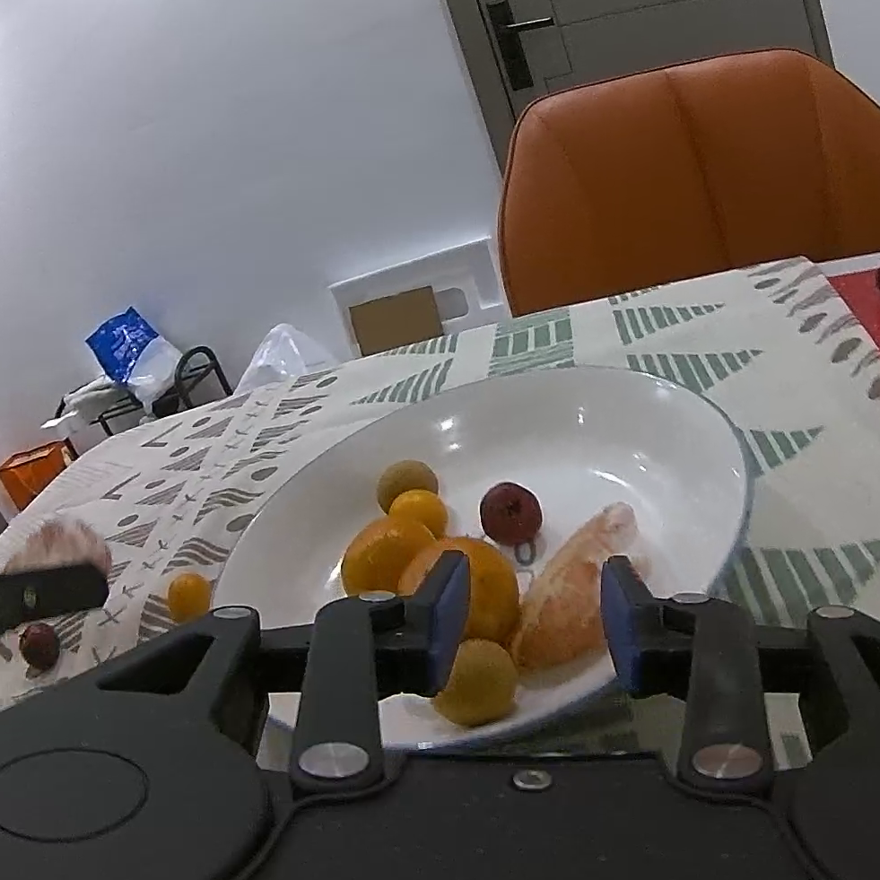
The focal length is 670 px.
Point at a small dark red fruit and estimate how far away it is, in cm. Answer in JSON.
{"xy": [511, 511], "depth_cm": 25.7}
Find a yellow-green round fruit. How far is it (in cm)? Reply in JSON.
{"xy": [480, 683], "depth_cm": 18.4}
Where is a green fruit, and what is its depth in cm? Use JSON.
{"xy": [408, 484], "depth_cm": 29.3}
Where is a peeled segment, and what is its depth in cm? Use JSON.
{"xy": [572, 610], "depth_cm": 20.1}
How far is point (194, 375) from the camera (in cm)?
181.8
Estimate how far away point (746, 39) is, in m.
1.395
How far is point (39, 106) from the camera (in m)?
1.536
